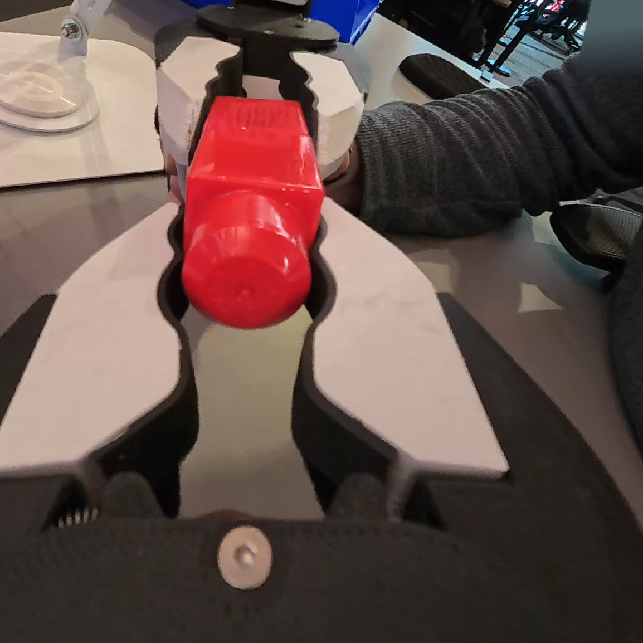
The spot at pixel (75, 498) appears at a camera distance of 2.5in.
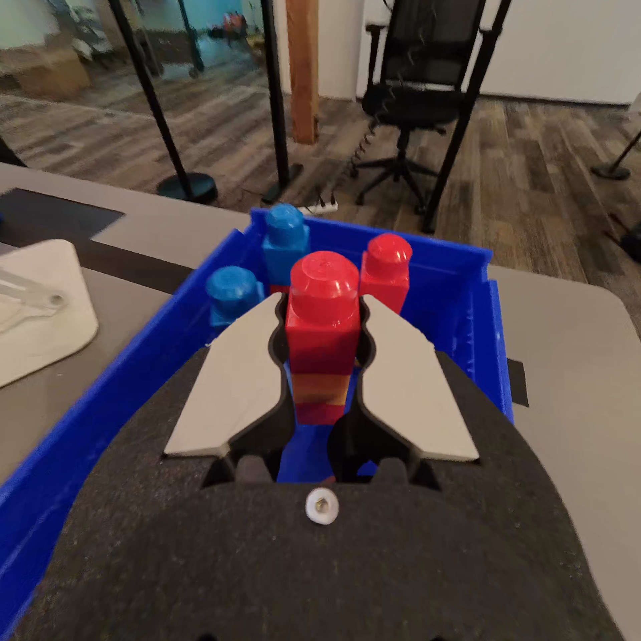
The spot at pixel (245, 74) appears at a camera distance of 156.1in.
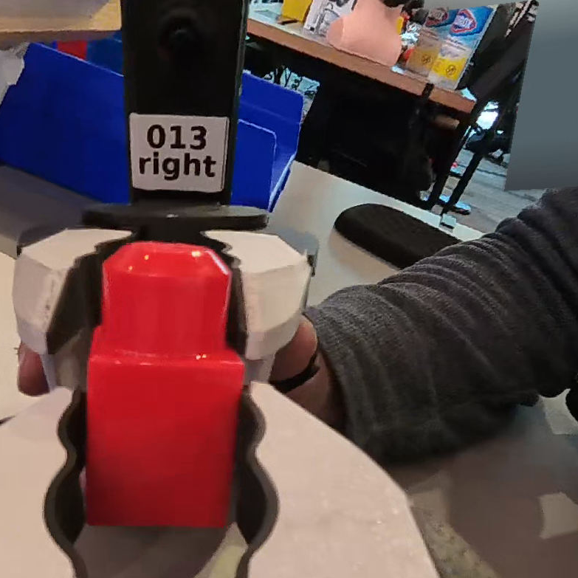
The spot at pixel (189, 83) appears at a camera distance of 9.7in.
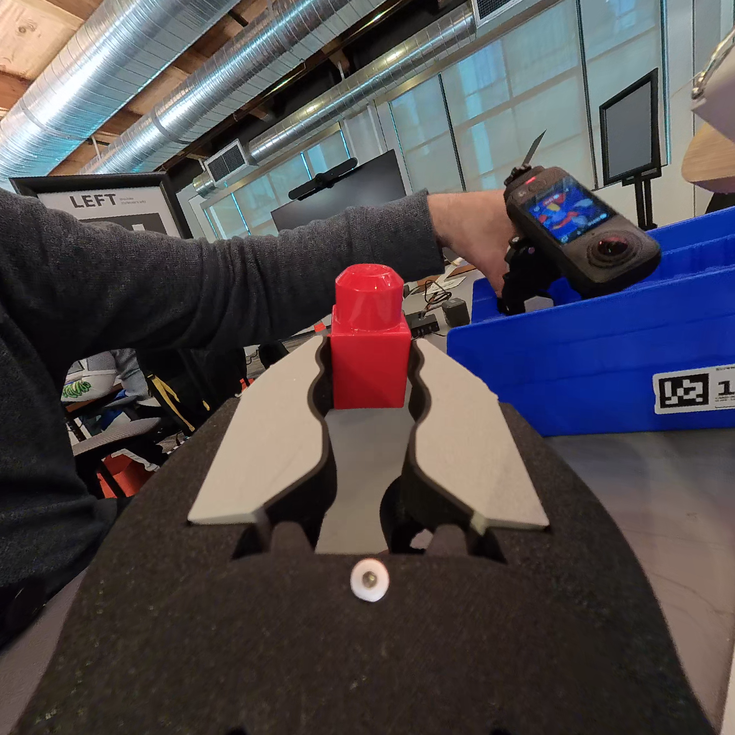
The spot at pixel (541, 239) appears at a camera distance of 9.0in.
